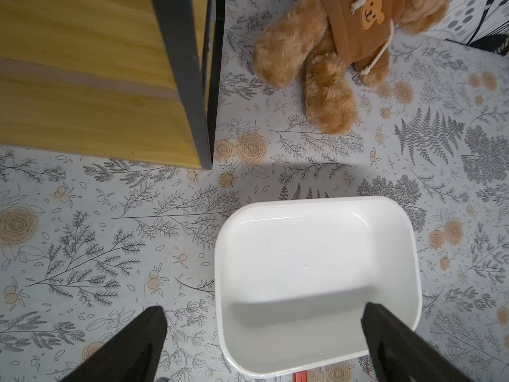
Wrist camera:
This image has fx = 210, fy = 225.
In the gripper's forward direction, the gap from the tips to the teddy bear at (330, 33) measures 26.0 centimeters.
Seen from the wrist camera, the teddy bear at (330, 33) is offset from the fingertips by 9.1 centimeters right.
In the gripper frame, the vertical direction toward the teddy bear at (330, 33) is up.
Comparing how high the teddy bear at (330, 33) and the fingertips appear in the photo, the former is higher.
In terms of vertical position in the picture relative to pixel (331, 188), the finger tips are further down.
